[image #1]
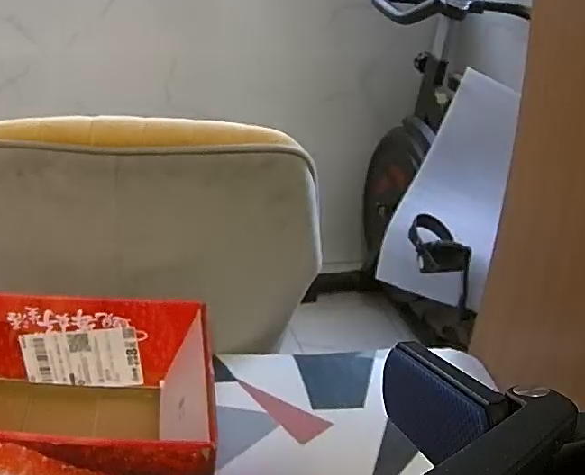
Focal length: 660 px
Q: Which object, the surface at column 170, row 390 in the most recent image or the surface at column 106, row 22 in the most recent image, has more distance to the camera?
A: The surface at column 106, row 22 in the most recent image.
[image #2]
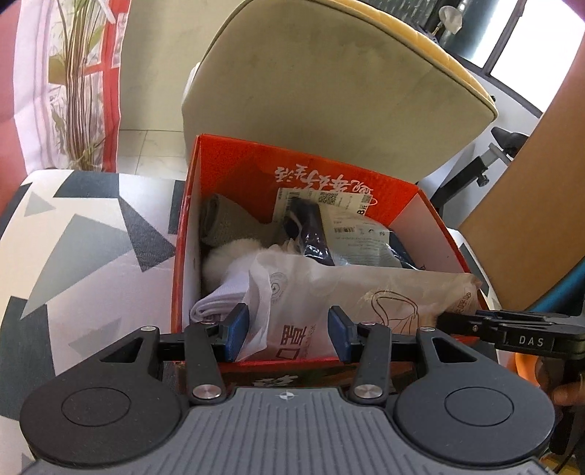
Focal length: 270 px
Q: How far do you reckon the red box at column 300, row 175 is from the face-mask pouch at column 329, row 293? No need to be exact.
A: 0.18m.
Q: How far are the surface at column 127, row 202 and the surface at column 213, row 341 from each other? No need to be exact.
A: 0.31m.
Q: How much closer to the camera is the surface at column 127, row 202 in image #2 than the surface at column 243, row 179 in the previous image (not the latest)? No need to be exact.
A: 0.35m.
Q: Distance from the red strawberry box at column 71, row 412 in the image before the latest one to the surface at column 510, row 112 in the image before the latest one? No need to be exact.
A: 1.18m.
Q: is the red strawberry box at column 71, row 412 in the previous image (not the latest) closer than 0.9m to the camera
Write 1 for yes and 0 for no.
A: 1
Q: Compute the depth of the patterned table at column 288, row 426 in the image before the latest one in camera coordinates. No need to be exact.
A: 0.73m.
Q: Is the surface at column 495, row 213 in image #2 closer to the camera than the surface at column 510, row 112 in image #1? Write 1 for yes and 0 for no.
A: 1
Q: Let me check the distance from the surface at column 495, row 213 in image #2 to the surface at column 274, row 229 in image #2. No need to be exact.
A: 0.60m.
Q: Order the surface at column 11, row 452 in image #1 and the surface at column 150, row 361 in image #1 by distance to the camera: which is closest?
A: The surface at column 11, row 452 in image #1.
